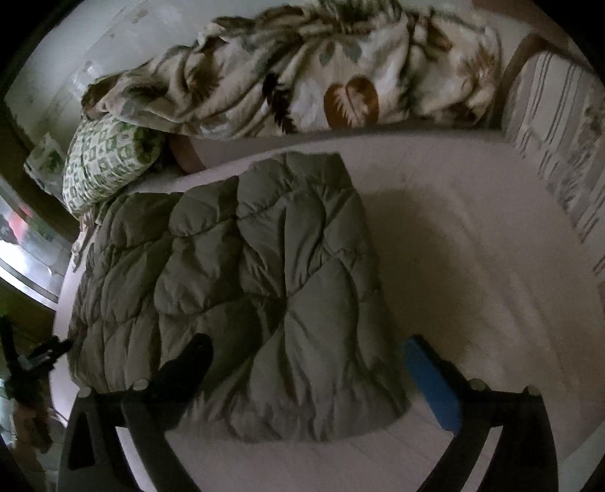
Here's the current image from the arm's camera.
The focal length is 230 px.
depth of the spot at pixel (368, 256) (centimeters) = 19
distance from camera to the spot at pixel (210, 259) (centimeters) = 21
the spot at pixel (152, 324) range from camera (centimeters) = 18
